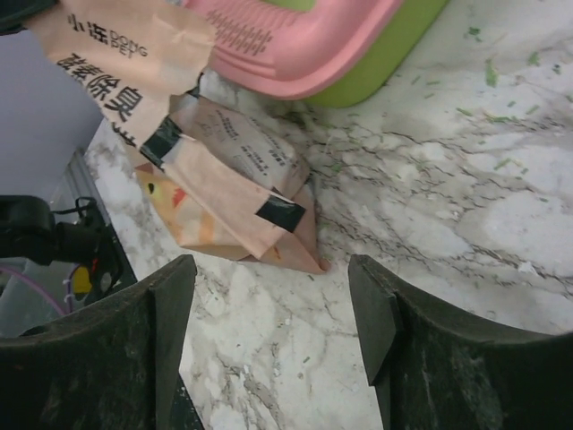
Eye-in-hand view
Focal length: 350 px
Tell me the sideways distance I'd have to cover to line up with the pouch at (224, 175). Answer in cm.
About 3.2 centimetres left, I think.
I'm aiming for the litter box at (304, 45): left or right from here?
The litter box at (304, 45)? right.
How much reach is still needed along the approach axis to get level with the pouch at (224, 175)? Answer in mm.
Looks like 79 millimetres.
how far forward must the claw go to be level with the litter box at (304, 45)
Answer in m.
Around 0.171 metres forward.
